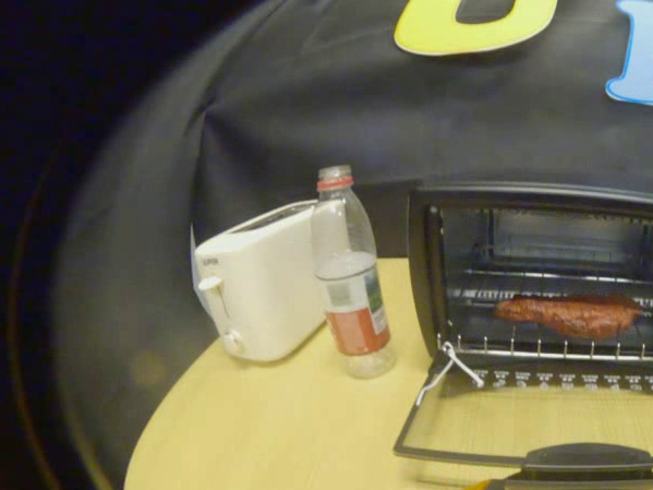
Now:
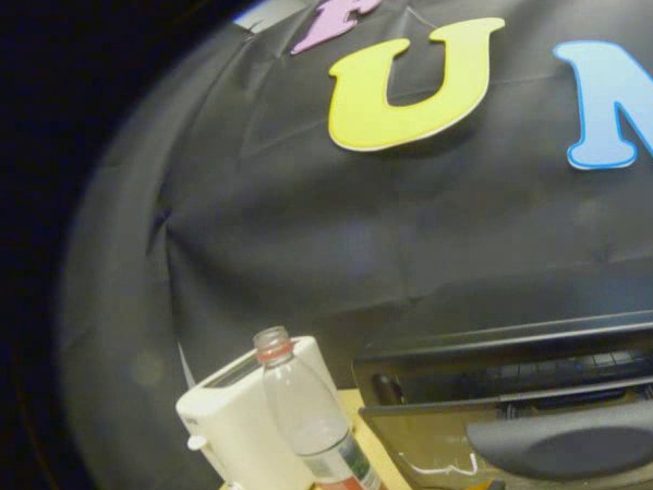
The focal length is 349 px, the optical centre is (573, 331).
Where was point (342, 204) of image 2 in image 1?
[380, 98]
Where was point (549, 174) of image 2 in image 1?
[586, 98]
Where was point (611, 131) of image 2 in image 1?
[649, 74]
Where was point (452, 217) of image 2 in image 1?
[485, 121]
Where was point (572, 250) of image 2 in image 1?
[589, 168]
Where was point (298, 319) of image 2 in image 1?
hidden
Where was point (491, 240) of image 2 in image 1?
[516, 146]
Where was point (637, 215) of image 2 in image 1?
out of view
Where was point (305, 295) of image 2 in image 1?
hidden
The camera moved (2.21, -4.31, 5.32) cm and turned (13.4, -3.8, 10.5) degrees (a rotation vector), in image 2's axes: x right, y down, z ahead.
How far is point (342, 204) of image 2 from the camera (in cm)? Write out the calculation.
In image 1: (380, 98)
Lens distortion: too large to triangulate
Depth by eye ≈ 49.1 cm
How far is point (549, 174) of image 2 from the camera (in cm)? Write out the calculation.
In image 1: (586, 98)
Lens distortion: too large to triangulate
Depth by eye ≈ 53.8 cm
